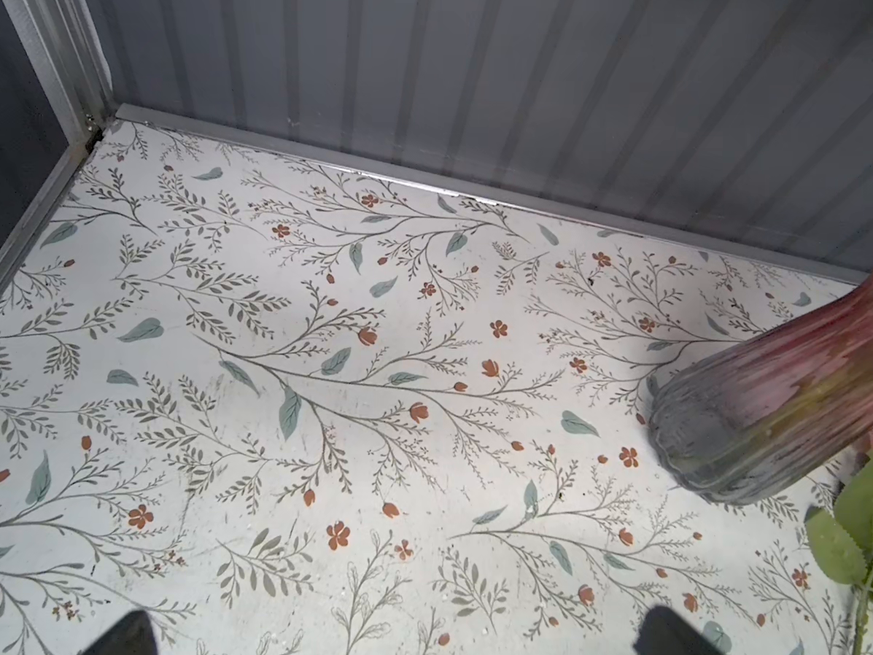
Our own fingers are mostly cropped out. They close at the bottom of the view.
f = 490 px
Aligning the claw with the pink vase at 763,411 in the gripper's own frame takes 237 millimeters to the right and 82 millimeters down.
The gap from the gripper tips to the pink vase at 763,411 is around 322 millimeters.
